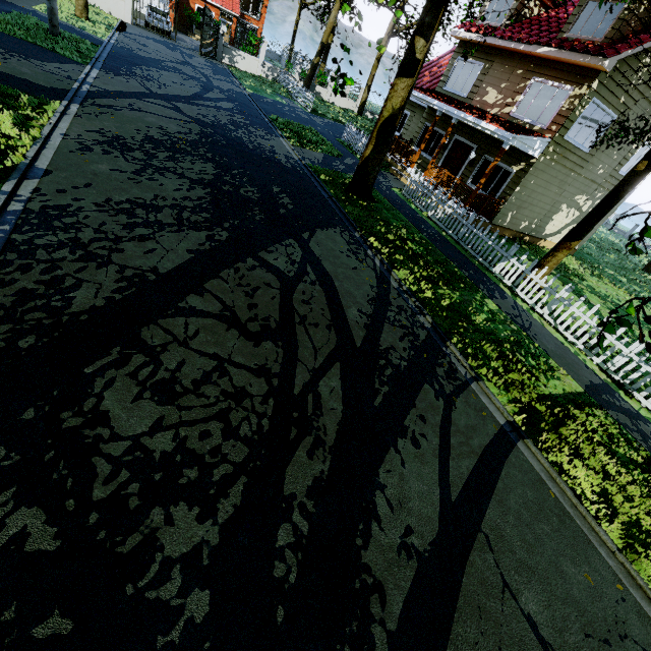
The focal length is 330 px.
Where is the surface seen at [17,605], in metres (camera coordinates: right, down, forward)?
(-1.92, 1.75, 2.03)

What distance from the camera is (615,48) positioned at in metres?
10.6

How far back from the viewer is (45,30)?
40.4 feet

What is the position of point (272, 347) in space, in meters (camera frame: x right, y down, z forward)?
(-0.74, 0.30, 4.51)

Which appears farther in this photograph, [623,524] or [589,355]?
[589,355]

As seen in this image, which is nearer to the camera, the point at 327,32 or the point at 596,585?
the point at 596,585

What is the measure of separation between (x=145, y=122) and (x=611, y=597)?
13.4 m

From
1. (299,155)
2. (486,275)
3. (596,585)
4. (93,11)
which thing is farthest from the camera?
(93,11)

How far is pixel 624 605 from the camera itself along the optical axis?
360cm

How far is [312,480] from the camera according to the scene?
3.32m

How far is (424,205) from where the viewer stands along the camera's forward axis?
1373 centimetres

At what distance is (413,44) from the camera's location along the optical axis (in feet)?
31.2

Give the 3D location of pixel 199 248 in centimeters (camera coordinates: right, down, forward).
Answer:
(-218, -133, 564)

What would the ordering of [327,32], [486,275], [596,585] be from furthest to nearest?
1. [327,32]
2. [486,275]
3. [596,585]

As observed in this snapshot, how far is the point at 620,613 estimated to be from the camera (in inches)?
138

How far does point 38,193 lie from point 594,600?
9.15 metres

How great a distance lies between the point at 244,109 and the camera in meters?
15.9

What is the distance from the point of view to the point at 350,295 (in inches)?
251

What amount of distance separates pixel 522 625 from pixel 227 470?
3.12 metres

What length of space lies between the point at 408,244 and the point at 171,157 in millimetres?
6768

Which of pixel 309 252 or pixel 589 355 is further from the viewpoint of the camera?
pixel 589 355

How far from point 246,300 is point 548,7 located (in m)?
19.6

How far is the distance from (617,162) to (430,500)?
18.6 metres
